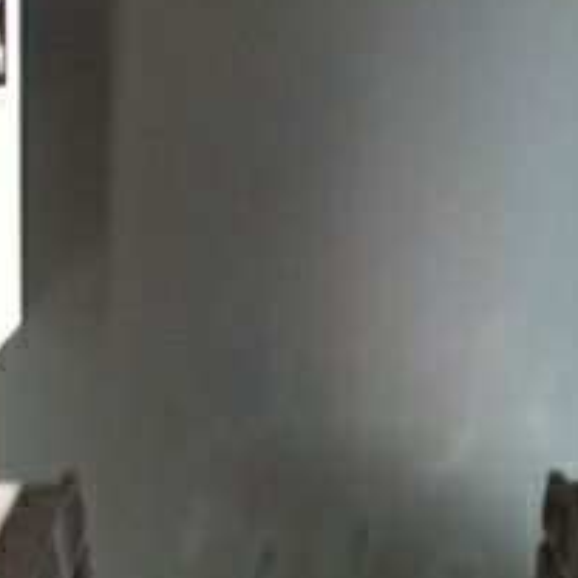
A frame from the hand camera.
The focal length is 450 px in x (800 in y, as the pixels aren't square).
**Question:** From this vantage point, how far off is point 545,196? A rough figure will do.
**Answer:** The photo places point 545,196 at a depth of 0.16 m.

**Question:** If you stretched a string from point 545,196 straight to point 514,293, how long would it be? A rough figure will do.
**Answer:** The distance separating point 545,196 and point 514,293 is roughly 0.02 m.

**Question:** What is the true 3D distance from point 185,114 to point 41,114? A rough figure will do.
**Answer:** The distance of point 185,114 from point 41,114 is about 0.05 m.

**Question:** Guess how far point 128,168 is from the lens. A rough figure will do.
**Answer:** From the viewpoint of this photo, point 128,168 is 0.16 m away.

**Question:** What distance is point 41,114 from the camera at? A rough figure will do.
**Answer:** The estimated depth of point 41,114 from the camera is 0.16 m.

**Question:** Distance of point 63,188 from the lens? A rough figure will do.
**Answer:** The estimated depth of point 63,188 from the camera is 0.16 m.

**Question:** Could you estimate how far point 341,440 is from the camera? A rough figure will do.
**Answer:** Point 341,440 sits 0.18 m from the camera.

